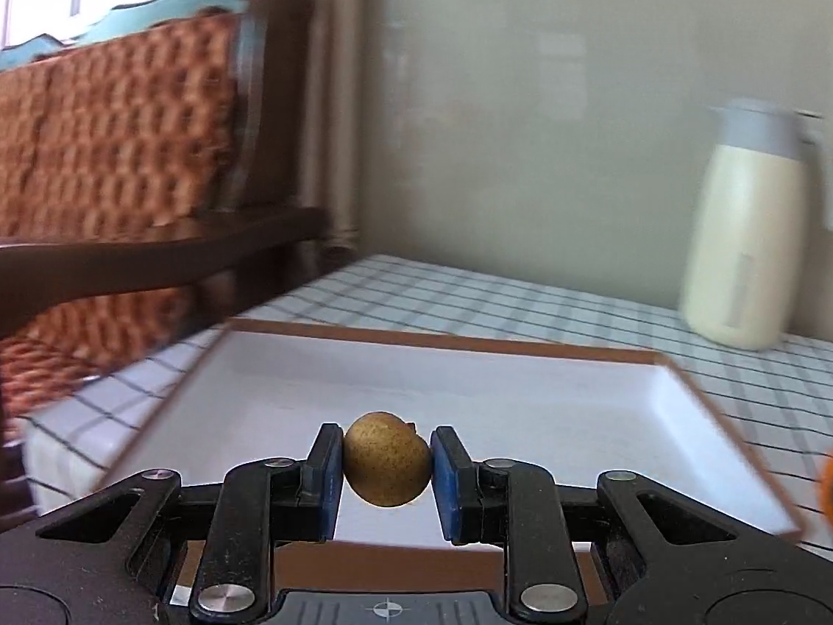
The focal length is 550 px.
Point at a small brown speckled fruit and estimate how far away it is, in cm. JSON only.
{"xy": [387, 459], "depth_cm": 12.8}
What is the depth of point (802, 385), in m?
0.433
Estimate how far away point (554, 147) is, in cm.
68.6
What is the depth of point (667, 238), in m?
0.647
